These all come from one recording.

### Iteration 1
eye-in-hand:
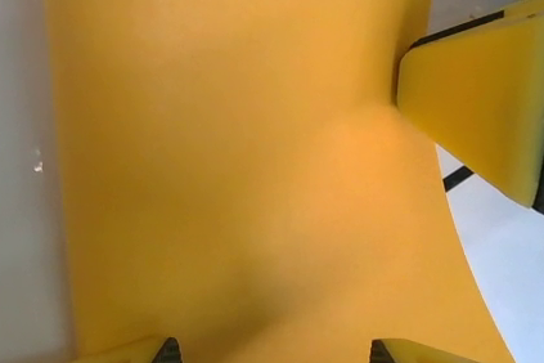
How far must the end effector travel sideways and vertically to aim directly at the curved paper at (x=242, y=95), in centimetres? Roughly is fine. left 1 cm; up 4 cm

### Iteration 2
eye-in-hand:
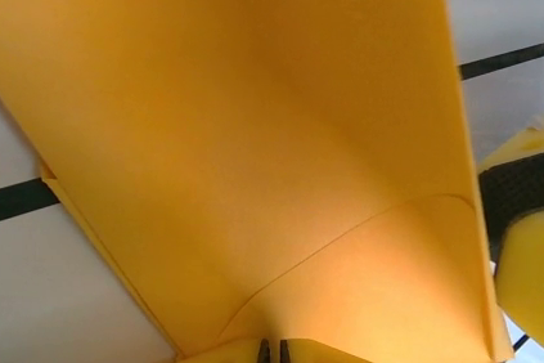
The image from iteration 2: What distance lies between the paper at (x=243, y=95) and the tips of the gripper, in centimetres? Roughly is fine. roughly 5 cm
